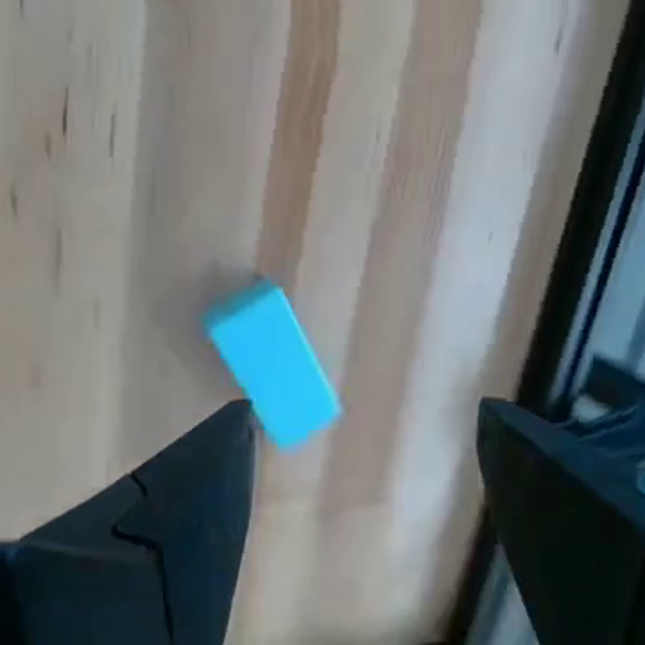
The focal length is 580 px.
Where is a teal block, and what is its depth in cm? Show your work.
Position in the image: (257, 334)
Endpoints: (240, 385), (309, 344)
Size in pixels = sqrt((309 - 240)^2 + (385 - 344)^2) = 80 px
Real size: about 2.9 cm
Depth = focal length * real size / size in pixels = 580 * 2.9 / 80 = 21.0 cm
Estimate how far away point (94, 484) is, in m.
0.215
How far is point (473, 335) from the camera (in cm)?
26.6
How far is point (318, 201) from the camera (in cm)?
21.3
